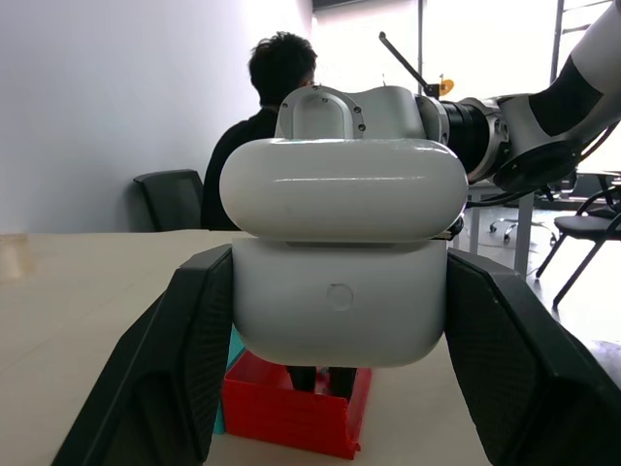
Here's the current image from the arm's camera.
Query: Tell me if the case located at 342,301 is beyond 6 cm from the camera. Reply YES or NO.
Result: YES
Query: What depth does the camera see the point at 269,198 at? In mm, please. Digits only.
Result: 82
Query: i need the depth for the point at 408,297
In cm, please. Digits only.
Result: 8.4
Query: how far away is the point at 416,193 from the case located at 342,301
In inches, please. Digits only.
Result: 1.1
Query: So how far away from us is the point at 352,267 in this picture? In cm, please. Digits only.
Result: 8.6
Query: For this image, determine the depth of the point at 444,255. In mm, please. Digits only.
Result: 90
